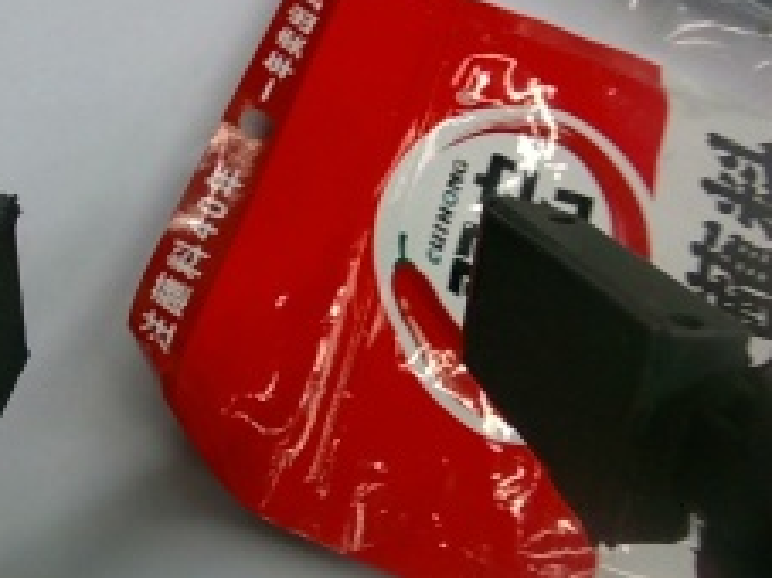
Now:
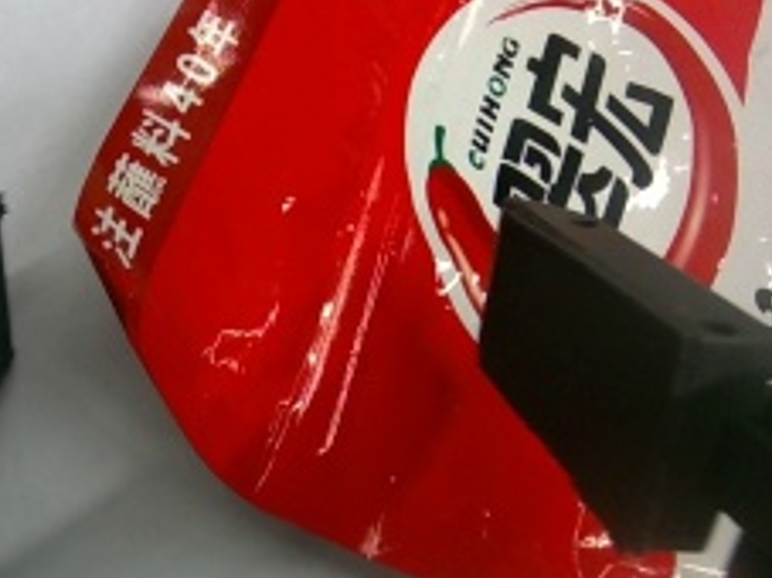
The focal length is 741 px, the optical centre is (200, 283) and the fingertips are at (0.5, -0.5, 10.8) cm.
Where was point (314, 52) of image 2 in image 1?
[301, 186]
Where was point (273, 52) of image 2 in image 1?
[270, 189]
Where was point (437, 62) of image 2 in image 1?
[399, 184]
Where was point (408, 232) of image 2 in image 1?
[377, 317]
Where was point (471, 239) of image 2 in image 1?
[428, 319]
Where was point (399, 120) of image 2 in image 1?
[369, 231]
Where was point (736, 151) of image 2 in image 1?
[648, 237]
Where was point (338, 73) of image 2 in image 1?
[320, 199]
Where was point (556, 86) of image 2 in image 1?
[498, 195]
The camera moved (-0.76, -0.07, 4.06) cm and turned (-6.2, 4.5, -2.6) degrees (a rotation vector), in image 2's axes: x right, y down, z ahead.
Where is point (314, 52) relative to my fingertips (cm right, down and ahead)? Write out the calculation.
Match in image 1: (301, 186)
Lens distortion: small
With the camera's turn undone = (301, 186) rotated by (6.2, -4.5, 2.6) degrees = (250, 107)
Parallax in x = 250 − 314 = -64 px
Pixels from centre = 250 − 200 = 50 px
Depth = (focal length × move right − pixels from centre × move ahead) / parallax = (741 × (-0.76) − 50 × 4.06) / (-64) = (-563.16 − 203) / (-64) = -766.16 / (-64) = 12.0 cm
Right of the camera = (x − centre x) × depth / focal length = (314 − 200) × 12.0 / 741 = 1.8 cm
Down from the camera = (y − centre y) × depth / focal length = (52 − 283) × 12.0 / 741 = -3.7 cm
From the fingertips = (right, down, depth) − fingertips = (1.8, -3.7, 12.0) − (0.5, -0.5, 10.8) = (1.3, -3.2, 1.2) cm
Between the fingers? no
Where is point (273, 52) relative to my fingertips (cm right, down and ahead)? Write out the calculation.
Match in image 1: (270, 189)
Lens distortion: small
With the camera's turn undone = (270, 189) rotated by (6.2, -4.5, 2.6) degrees = (218, 109)
Parallax in y = 109 − 52 = 57 px
Pixels from centre = 109 − 283 = -174 px
Depth = (focal length × move down − pixels from centre × move ahead) / parallax = (741 × (-0.07) − (-174) × 4.06) / 57 = (-51.87 − (-706.44)) / 57 = 654.57 / 57 = 11.5 cm
Right of the camera = (x − centre x) × depth / focal length = (273 − 200) × 11.5 / 741 = 1.1 cm
Down from the camera = (y − centre y) × depth / focal length = (52 − 283) × 11.5 / 741 = -3.6 cm
From the fingertips = (right, down, depth) − fingertips = (1.1, -3.6, 11.5) − (0.5, -0.5, 10.8) = (0.6, -3.1, 0.7) cm
Between the fingers? no
